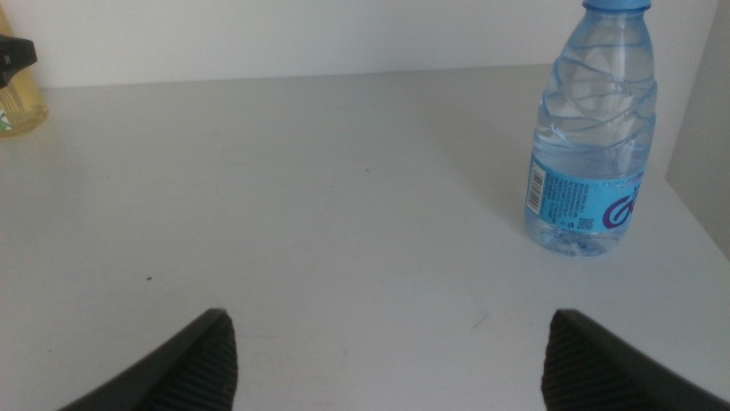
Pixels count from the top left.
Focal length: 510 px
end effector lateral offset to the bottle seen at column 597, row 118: 0.118 metres right
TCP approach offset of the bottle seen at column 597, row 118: 0.179 metres
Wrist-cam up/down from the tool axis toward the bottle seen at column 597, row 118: up
